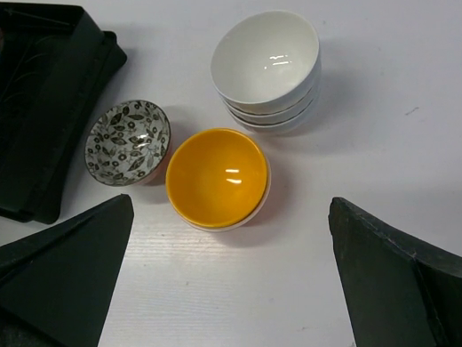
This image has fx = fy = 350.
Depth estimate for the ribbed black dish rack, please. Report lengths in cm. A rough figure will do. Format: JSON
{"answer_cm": 40}

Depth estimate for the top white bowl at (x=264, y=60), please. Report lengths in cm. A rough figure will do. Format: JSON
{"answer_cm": 40}

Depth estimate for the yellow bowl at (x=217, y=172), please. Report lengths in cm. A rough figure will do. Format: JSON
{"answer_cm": 41}

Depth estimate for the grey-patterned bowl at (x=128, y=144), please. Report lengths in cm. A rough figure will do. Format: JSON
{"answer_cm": 48}

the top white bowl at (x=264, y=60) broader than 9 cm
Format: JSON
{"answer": true}

